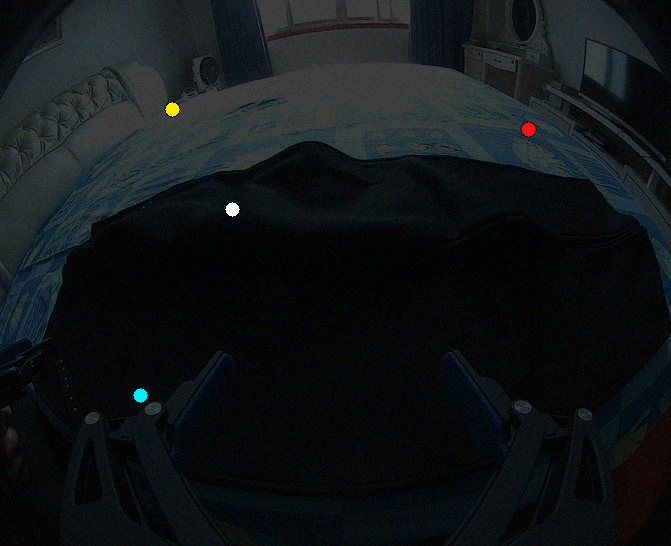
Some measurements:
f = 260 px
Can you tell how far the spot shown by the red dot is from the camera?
That's 383 mm.
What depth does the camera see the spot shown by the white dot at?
The spot shown by the white dot sits about 200 mm away.
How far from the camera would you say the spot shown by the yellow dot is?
Approximately 1111 mm.
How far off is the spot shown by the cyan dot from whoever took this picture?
It's about 129 mm away.
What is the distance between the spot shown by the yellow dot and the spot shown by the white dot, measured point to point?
About 1618 mm apart.
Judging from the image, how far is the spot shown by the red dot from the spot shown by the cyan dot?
Around 746 mm, point to point.
